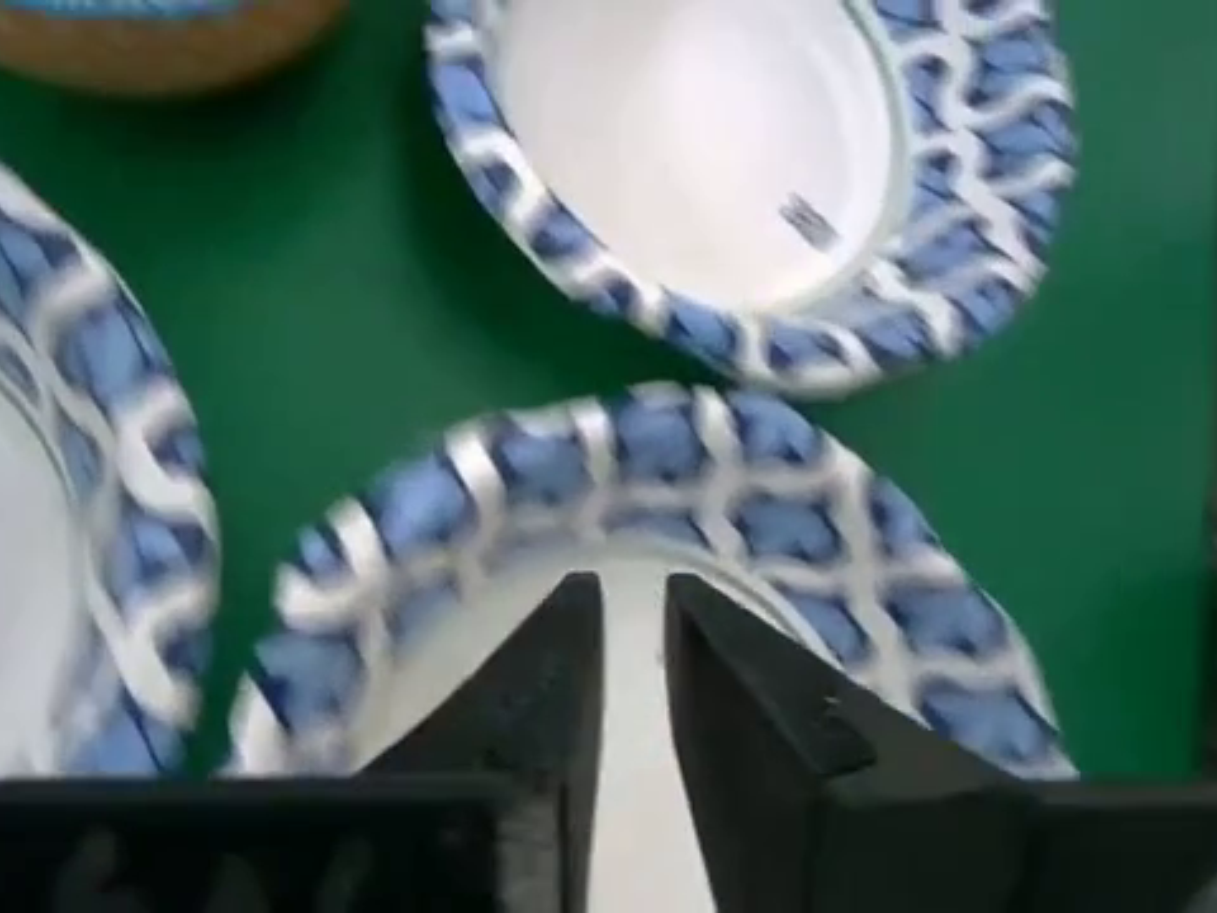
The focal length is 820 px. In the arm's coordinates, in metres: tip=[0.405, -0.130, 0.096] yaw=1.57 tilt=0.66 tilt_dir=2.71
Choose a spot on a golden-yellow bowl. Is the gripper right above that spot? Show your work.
Golden-yellow bowl: pixel (150, 59)
Where the gripper would land: (475, 636)
Error right in the image ≈ -0.078 m
Error up in the image ≈ 0.107 m
Image right, in the arm's axes = (cos(yaw), sin(yaw)) = (cos(1.57), sin(1.57)) = (0.001, 1.000)
Image up, in the arm's axes = (-sin(yaw), cos(yaw)) = (-1.000, 0.001)
Move = error right × image right + error up × image up = -0.078 × (0.001, 1.000) + 0.107 × (-1.000, 0.001) = (-0.107, -0.078) m
New position = tip + move = (0.405, -0.130) + (-0.107, -0.078) = (0.298, -0.208) m
Length of the move = √((-0.107)² + (-0.078)²) = 0.132 m
Lined up (within 0.02 m)? 0.132 ≥ 0.02, so no
